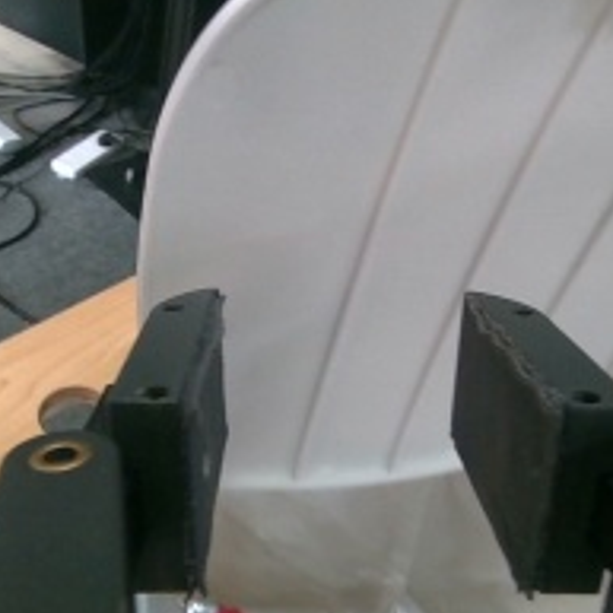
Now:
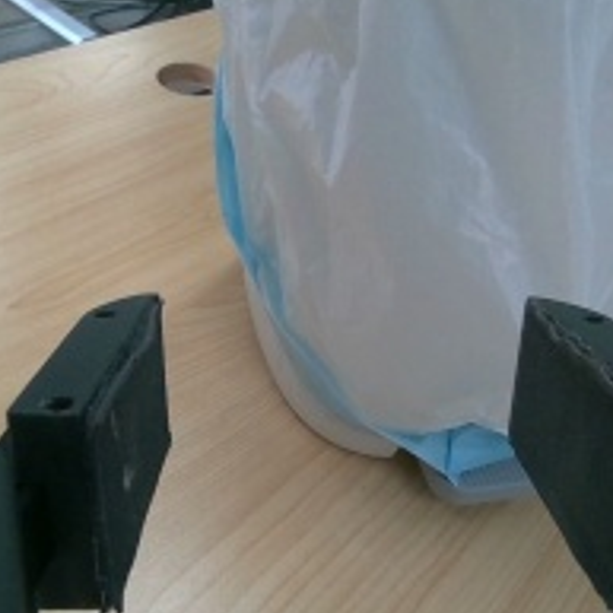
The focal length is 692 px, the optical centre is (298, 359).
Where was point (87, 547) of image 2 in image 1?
on the gripper
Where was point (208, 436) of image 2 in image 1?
out of view
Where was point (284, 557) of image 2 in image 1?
out of view
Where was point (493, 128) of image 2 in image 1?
out of view
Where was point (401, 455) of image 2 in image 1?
out of view
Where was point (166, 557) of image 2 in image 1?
out of view
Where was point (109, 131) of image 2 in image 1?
out of view
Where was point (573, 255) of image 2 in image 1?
out of view
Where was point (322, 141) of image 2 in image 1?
out of view
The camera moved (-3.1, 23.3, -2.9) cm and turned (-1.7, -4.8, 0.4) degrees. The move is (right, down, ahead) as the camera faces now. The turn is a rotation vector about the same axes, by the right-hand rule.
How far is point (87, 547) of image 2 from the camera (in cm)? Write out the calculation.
In image 1: it moves with the camera, so can't triangulate
Estimated depth ≈ 8.3 cm
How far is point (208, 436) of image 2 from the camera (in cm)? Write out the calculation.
In image 1: out of view, so can't triangulate
Estimated depth ≈ 30.8 cm
